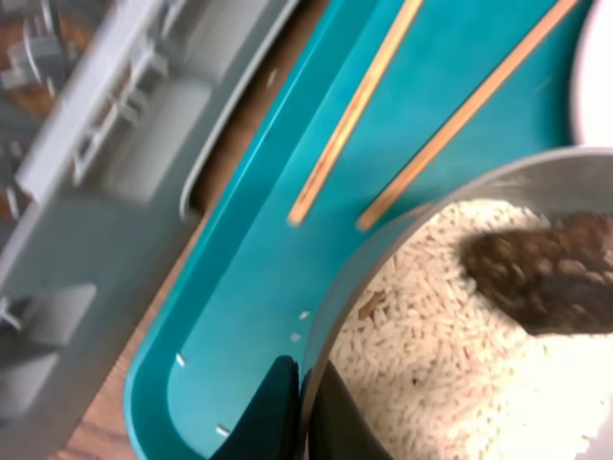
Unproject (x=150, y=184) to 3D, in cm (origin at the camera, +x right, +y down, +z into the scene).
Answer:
(-5.7, -1.6, 15.0)

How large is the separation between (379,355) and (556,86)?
14.9cm

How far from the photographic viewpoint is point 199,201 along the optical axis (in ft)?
0.67

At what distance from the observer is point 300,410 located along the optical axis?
0.08m

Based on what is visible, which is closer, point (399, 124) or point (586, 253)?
point (586, 253)

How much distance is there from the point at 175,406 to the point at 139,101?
15.1 cm

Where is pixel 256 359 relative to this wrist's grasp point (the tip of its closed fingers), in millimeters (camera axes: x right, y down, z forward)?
(-23, 29, 107)

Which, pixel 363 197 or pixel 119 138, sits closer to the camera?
pixel 119 138

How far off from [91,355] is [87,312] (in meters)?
0.04

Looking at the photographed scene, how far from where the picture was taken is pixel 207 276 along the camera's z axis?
0.20 meters

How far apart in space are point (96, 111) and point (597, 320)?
153 millimetres

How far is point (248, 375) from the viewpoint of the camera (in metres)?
0.20

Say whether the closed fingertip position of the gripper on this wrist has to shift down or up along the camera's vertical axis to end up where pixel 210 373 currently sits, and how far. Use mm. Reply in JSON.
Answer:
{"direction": "down", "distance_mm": 36}

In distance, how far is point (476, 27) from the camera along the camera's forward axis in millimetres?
189

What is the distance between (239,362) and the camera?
202 mm

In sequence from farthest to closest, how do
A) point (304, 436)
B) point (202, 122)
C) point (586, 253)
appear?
point (202, 122), point (586, 253), point (304, 436)

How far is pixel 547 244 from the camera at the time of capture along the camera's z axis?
0.387 ft

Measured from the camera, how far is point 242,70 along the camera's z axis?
0.16m

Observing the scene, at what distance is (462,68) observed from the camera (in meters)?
0.19

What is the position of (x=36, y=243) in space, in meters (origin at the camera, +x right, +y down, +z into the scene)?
(-0.074, 0.004, 0.112)

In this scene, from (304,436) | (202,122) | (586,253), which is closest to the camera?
(304,436)

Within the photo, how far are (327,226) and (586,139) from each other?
0.12m

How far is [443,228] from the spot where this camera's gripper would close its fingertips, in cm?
6.6

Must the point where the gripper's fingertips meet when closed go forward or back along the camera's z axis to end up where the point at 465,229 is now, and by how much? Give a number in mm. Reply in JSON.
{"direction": "forward", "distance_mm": 34}

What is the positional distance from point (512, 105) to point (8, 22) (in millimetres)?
249

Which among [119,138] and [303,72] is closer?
[119,138]

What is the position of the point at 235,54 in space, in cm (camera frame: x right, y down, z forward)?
(-2.6, -6.4, 14.9)
